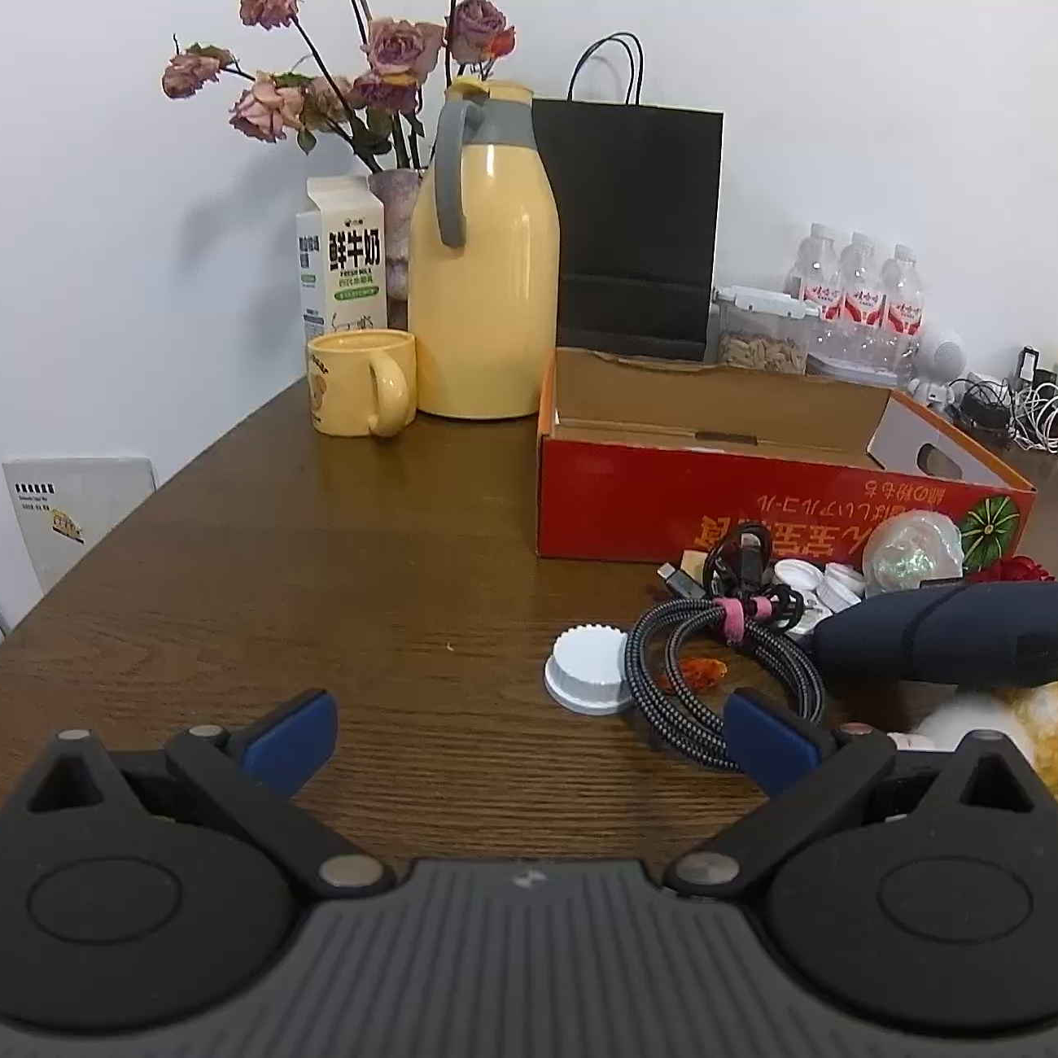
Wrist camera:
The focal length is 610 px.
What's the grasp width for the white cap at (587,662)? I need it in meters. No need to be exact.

Approximately 0.03 m.

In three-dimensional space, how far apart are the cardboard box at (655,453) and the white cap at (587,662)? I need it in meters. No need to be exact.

Close to 0.12 m.

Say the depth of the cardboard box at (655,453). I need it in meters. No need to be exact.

0.30 m from the camera.

